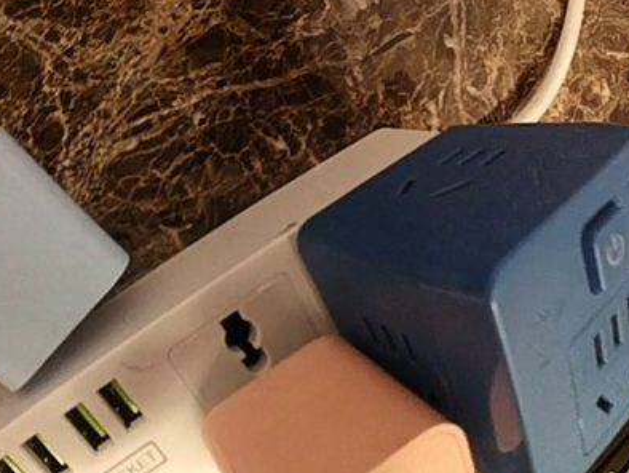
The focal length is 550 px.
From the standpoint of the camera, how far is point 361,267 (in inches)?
3.88

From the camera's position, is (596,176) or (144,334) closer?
(596,176)

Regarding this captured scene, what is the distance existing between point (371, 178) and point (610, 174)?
0.181 feet

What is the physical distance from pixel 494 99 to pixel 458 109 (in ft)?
0.060

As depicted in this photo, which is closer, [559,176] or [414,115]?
[559,176]

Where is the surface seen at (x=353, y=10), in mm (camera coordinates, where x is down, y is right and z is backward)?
(-69, 12, -158)

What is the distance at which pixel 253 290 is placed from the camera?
4.71 inches

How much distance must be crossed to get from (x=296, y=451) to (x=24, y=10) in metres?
0.119

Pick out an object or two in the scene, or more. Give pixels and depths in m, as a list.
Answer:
- light blue plug (3, 254): 0.099 m
- pink plug (340, 462): 0.089 m
- white socket block (75, 469): 0.109 m
- blue cube socket (506, 310): 0.076 m

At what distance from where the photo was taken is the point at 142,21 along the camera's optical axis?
0.426 feet

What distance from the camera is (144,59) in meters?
0.132

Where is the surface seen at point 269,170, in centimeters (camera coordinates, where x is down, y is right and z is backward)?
(-1.9, -1.3, -15.4)

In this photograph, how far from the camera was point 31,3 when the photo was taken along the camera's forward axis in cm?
11.5

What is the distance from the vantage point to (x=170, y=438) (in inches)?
4.69

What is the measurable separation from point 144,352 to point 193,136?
0.059 metres

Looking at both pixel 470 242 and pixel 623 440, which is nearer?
pixel 470 242

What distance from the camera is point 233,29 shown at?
0.465 ft

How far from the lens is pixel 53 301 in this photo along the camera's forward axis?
10.6 centimetres
